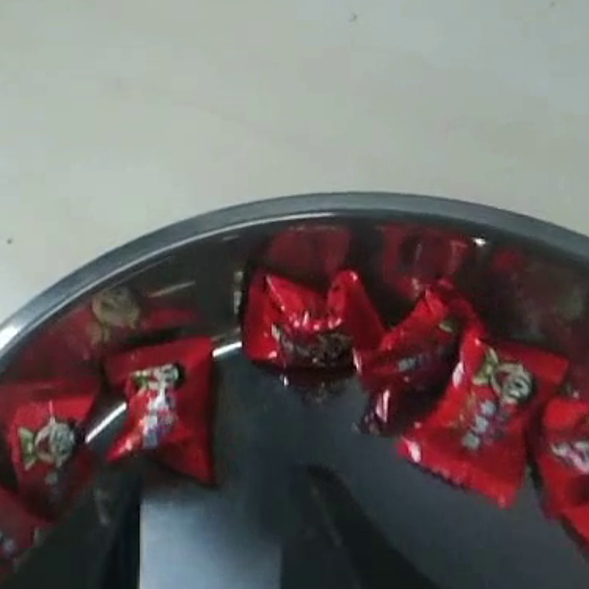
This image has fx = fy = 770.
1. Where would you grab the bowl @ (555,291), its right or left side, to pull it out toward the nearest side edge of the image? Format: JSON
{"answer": "right"}
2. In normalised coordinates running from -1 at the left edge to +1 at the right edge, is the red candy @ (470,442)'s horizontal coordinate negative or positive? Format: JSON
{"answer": "positive"}
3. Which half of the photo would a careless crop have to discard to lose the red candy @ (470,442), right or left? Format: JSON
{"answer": "right"}
